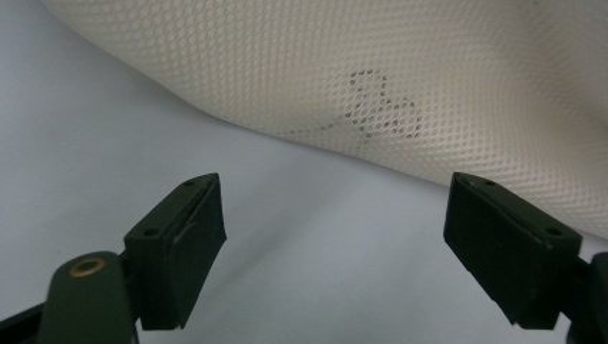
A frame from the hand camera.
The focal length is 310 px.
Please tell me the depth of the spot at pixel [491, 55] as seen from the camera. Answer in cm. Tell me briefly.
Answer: 17.5 cm from the camera.
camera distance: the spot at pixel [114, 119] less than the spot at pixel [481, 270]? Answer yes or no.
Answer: No
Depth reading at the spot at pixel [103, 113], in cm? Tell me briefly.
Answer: Roughly 16.3 cm.
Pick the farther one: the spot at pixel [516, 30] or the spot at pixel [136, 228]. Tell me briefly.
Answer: It's the spot at pixel [516, 30].
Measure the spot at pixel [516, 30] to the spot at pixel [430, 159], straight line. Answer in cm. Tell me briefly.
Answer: Straight line: 8.6 cm.
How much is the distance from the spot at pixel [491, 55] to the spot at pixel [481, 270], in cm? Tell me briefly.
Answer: Approximately 14.2 cm.
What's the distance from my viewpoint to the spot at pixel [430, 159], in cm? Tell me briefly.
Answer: Around 17.1 cm.
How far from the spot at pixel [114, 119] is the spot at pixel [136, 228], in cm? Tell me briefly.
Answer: Close to 12.1 cm.
